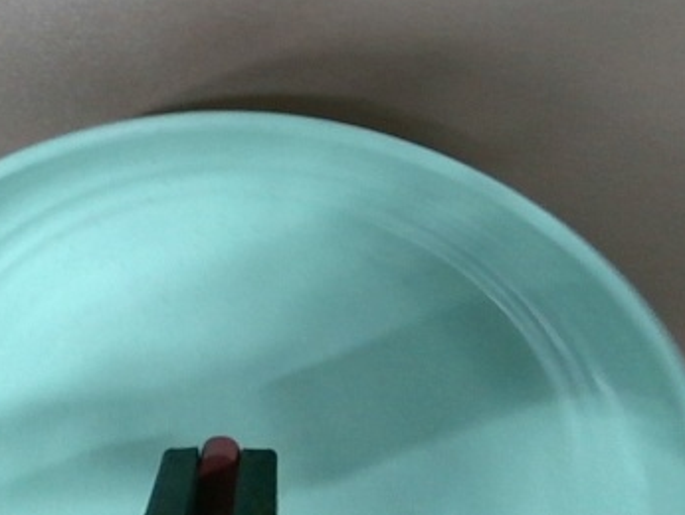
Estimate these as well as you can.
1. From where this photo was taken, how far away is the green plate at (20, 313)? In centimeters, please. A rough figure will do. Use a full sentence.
The green plate at (20, 313) lies at roughly 16 centimeters from the camera.
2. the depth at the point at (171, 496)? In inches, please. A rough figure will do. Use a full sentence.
From the viewpoint of this photo, the point at (171, 496) is 6 inches away.
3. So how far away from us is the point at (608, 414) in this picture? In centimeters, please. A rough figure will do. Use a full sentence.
The z-distance from the camera to the point at (608, 414) is 17 centimeters.
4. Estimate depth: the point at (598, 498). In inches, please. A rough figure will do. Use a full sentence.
From where the picture was taken, the point at (598, 498) is about 7 inches away.
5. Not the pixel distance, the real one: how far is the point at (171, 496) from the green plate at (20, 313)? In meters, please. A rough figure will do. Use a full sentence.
The 3D distance between the point at (171, 496) and the green plate at (20, 313) comes to 0.05 meters.
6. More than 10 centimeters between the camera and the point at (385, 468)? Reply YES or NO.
YES.
